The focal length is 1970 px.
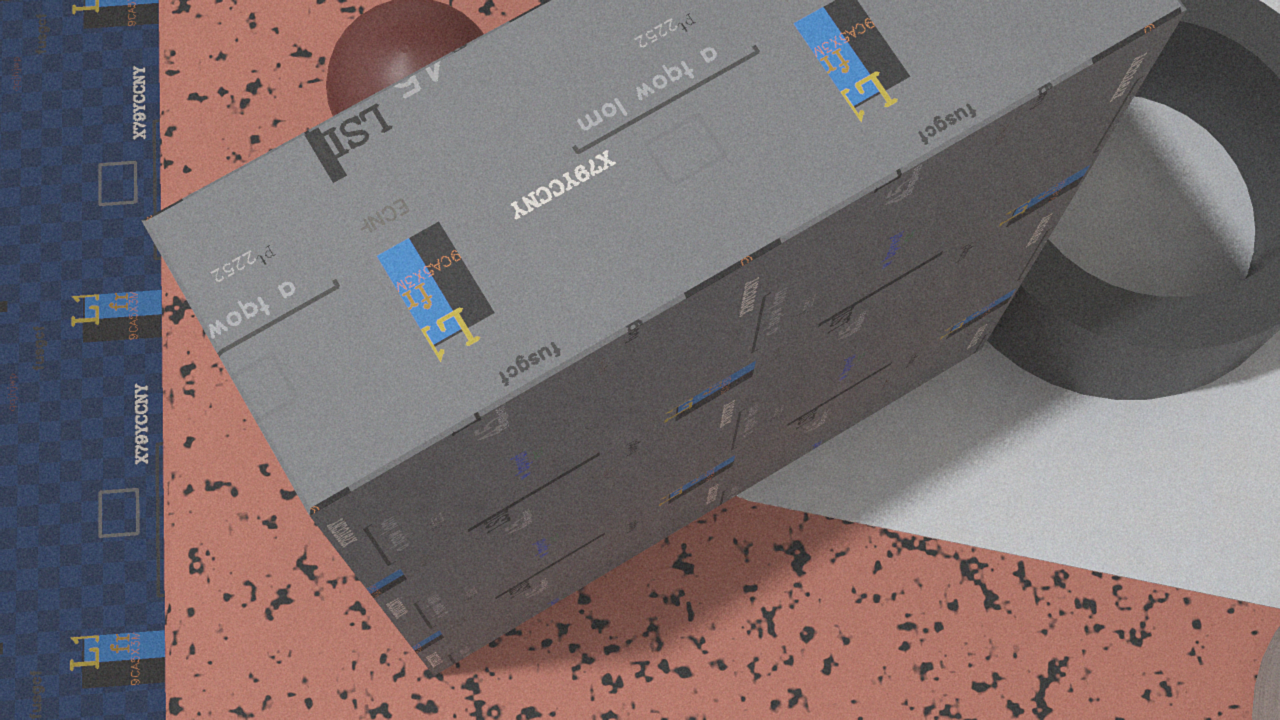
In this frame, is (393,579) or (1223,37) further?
(1223,37)

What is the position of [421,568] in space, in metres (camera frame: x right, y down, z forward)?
(-0.043, 0.041, 0.390)

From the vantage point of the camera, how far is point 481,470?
0.347m

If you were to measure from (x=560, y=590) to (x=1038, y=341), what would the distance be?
0.139 m

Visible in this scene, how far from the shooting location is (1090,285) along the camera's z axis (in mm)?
489

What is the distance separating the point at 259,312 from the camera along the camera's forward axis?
1.051 feet

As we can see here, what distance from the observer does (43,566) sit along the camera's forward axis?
1470 millimetres

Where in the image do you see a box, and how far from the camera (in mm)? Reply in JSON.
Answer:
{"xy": [634, 268], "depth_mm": 323}

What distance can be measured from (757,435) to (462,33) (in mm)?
138

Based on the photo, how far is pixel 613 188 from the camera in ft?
1.071

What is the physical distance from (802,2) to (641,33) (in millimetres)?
28

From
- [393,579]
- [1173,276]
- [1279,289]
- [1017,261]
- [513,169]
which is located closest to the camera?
[513,169]

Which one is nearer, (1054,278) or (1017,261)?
(1017,261)

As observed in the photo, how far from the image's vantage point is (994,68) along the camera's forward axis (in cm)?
33.3

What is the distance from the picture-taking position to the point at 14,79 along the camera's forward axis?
1.579 meters

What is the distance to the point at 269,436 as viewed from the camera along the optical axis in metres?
0.314

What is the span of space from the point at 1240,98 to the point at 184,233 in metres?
0.315

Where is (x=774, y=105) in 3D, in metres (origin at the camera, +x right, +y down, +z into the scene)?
(0.023, -0.043, 0.331)
